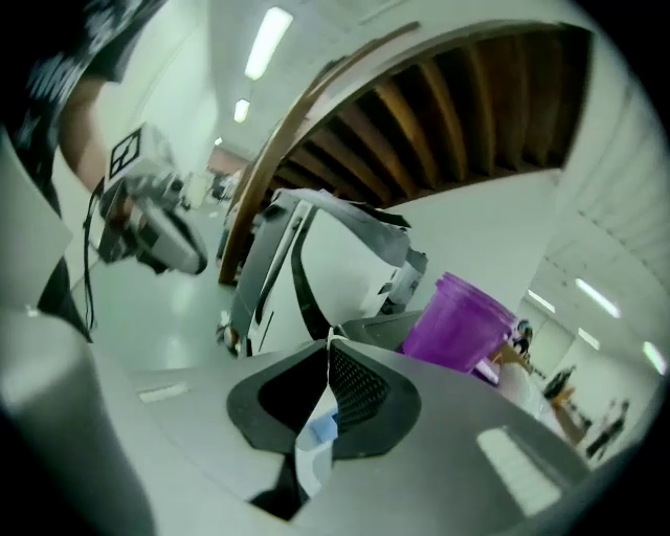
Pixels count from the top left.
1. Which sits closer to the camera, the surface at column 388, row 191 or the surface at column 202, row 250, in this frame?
the surface at column 202, row 250
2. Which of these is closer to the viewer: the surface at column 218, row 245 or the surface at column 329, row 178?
the surface at column 329, row 178
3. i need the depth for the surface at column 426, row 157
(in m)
1.05 meters
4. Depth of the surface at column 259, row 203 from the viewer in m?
1.26 meters
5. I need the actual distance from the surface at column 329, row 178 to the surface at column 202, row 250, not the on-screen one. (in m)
1.55 meters
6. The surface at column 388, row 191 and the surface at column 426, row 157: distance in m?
0.63 meters
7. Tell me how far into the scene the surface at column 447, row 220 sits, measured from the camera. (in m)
1.29 meters
